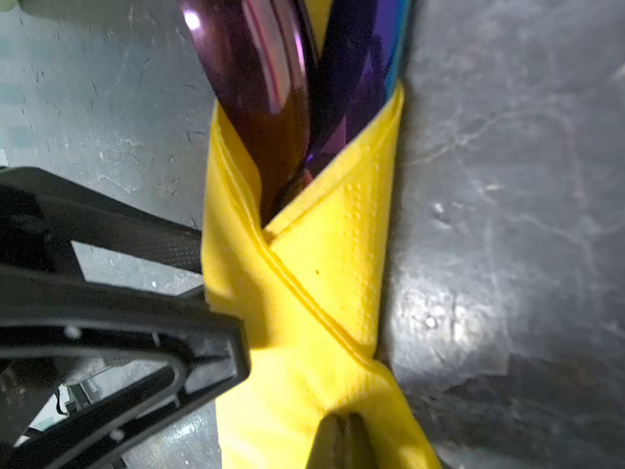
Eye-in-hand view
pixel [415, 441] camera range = 7.8 cm
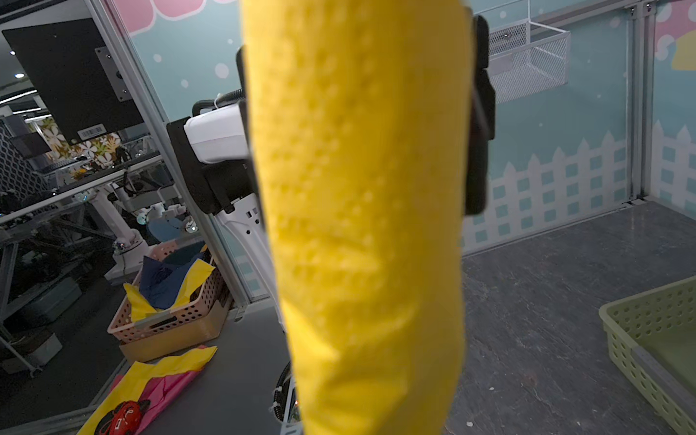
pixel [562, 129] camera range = 71.3 cm
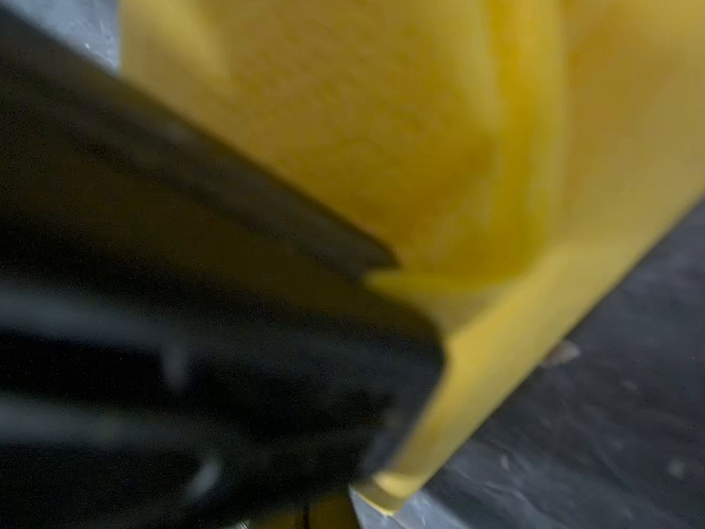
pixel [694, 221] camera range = 4.5 cm
